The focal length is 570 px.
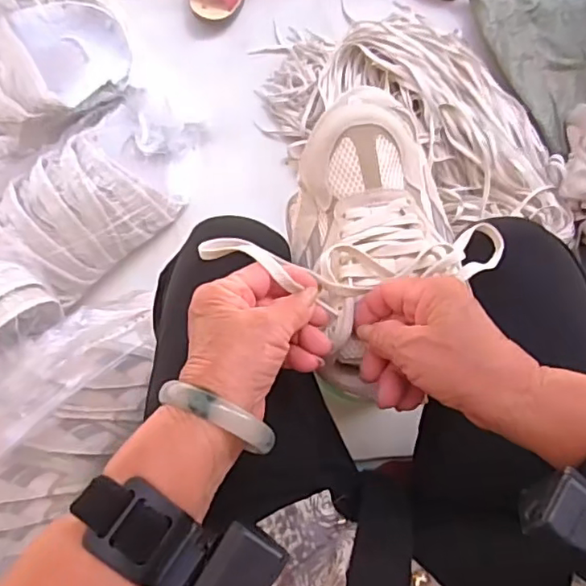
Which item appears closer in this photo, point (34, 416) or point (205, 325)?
point (205, 325)

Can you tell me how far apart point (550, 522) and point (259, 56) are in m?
0.895

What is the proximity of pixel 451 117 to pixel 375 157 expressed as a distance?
44.8 cm

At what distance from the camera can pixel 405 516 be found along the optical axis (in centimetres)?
35.9

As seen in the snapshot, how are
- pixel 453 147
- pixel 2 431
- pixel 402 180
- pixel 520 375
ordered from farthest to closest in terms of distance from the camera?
1. pixel 453 147
2. pixel 2 431
3. pixel 402 180
4. pixel 520 375

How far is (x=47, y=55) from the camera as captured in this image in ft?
2.714

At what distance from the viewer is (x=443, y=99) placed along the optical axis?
0.791m

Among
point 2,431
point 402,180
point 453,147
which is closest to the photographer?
point 402,180

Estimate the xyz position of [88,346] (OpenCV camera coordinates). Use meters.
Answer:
(-0.240, 0.063, 0.680)

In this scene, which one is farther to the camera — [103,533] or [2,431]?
[2,431]

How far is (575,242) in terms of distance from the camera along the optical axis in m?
0.818

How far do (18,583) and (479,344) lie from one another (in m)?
0.240

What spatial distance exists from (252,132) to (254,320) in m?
0.662

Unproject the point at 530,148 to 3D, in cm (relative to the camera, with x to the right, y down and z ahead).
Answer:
(35.3, -21.4, 83.6)

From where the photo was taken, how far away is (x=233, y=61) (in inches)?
37.92

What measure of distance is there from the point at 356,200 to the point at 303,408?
0.151 meters

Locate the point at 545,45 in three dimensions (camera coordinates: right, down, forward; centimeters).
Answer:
(42.5, -41.6, 94.7)

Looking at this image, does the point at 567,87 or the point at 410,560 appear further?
the point at 567,87

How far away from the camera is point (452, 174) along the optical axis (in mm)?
824

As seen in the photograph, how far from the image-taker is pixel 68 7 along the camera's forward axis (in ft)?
2.623

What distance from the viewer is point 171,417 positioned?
285mm

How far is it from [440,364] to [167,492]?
15.0 centimetres

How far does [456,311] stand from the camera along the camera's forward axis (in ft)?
1.011
